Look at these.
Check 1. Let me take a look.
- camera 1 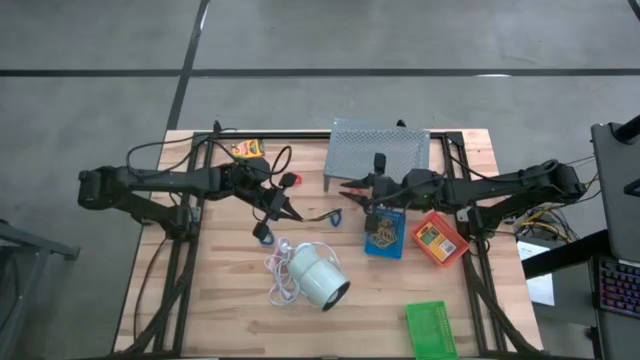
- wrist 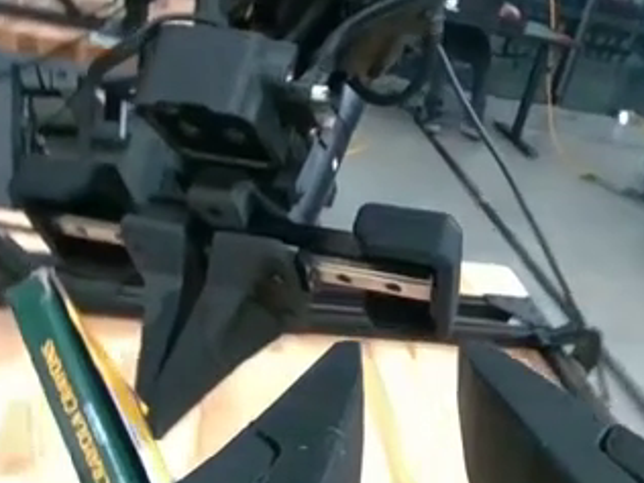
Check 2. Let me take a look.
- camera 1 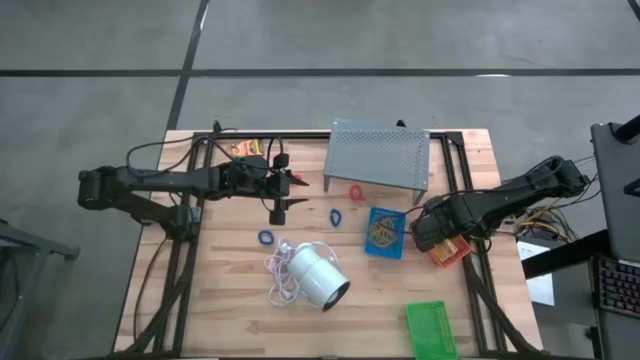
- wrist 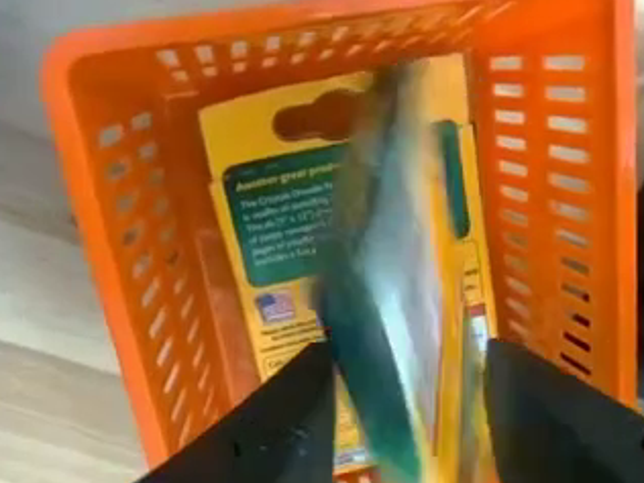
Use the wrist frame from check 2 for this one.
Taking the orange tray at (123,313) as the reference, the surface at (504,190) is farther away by 44 millimetres.
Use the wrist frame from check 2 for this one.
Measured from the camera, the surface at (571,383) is 83 millimetres away.
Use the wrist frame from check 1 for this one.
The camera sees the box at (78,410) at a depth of 147 millimetres.
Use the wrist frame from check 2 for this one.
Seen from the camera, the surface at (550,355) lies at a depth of 170 millimetres.
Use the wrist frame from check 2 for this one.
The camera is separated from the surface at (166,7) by 172 millimetres.
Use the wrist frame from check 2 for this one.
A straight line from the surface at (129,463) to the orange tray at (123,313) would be 93 millimetres long.
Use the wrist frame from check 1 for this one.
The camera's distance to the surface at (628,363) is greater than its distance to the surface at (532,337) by 1661 millimetres.
